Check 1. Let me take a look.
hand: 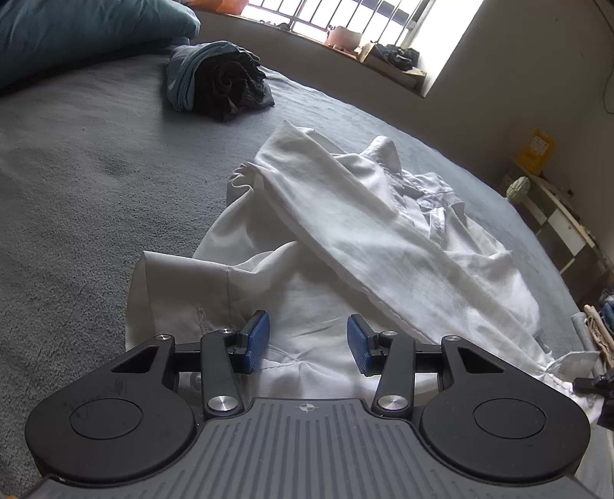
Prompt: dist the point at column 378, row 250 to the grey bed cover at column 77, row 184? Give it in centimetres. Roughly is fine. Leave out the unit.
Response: 28

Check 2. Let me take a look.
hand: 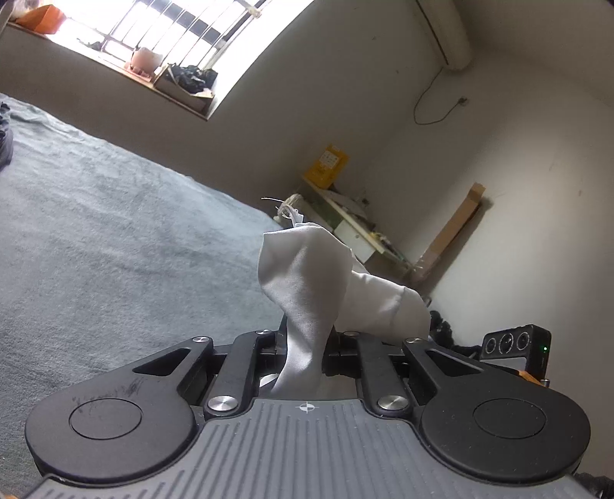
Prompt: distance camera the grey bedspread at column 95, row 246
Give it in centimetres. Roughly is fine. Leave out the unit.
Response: 38

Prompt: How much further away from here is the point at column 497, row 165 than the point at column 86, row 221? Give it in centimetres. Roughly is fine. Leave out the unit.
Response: 120

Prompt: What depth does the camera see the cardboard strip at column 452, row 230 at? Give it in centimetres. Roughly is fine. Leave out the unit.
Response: 166

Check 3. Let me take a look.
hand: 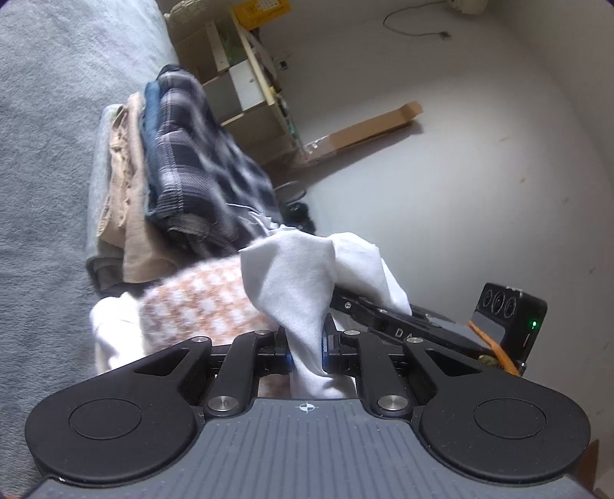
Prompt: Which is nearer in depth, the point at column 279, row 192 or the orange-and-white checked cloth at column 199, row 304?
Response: orange-and-white checked cloth at column 199, row 304

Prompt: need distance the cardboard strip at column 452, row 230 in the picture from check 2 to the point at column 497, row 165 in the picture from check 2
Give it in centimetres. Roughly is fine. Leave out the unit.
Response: 60

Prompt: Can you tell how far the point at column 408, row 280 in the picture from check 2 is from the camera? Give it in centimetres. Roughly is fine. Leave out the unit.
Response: 172

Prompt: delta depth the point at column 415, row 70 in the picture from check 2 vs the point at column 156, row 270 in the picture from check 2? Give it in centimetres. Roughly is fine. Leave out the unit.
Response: 140

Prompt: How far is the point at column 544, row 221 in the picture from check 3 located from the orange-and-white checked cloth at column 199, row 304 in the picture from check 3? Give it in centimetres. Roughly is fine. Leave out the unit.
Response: 184

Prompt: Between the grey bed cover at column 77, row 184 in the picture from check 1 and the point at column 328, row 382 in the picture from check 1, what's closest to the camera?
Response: point at column 328, row 382 in the picture from check 1

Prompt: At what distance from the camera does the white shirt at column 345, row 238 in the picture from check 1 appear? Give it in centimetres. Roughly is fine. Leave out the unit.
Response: 23

